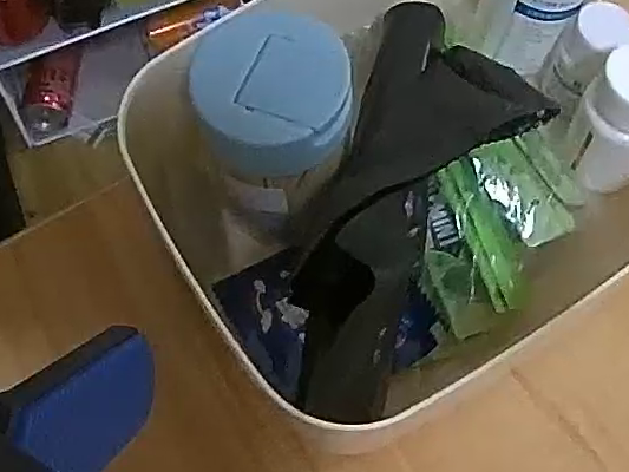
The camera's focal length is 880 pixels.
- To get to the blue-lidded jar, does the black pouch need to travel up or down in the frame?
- up
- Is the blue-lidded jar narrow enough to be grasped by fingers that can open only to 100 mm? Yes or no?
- yes
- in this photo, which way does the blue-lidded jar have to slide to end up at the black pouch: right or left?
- right
